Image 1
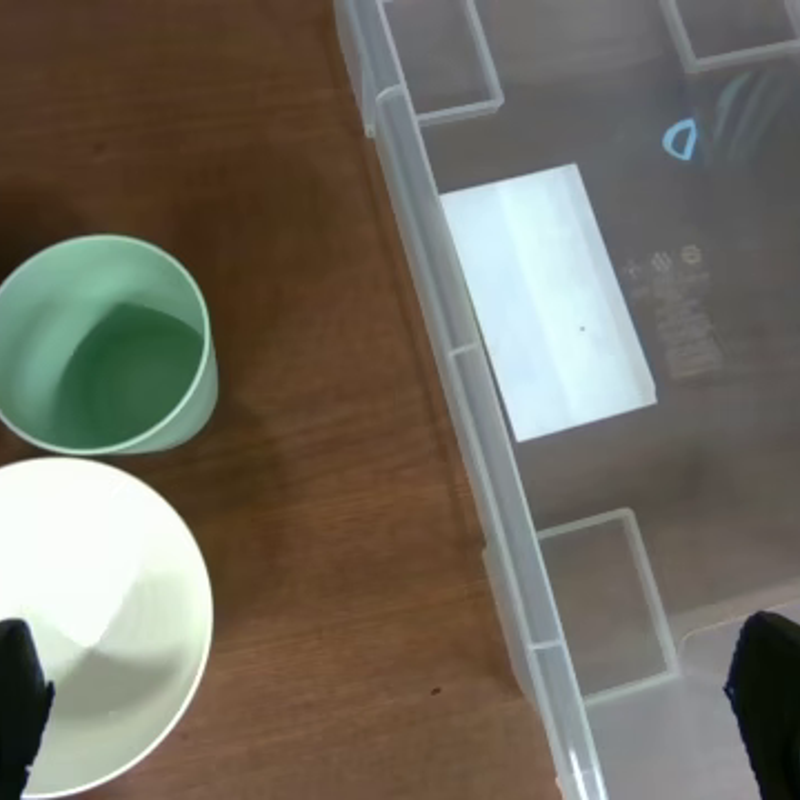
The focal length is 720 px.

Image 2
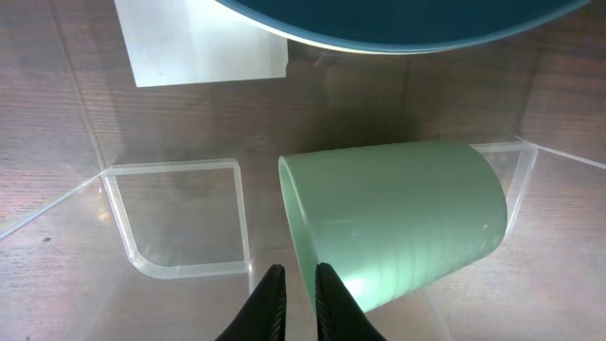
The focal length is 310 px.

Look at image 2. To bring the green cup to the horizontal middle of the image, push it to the left.
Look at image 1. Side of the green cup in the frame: left.
